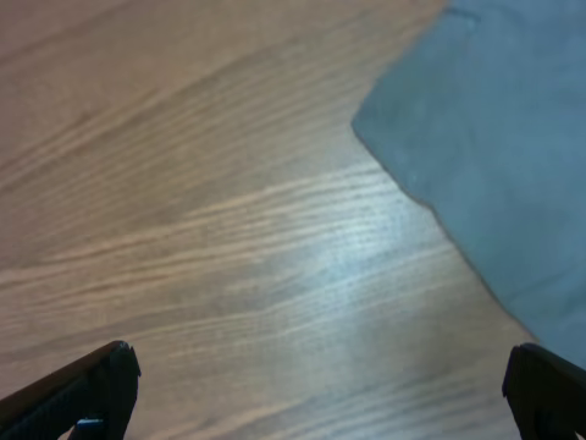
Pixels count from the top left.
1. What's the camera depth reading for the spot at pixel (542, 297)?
24.9 cm
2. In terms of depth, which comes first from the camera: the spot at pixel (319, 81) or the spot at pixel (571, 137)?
the spot at pixel (571, 137)
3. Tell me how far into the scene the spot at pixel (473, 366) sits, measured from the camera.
26.6 cm
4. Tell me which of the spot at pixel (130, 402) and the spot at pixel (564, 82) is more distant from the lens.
the spot at pixel (564, 82)
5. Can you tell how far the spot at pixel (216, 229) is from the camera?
32.9 cm
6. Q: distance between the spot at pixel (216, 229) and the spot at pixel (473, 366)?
21.9 cm
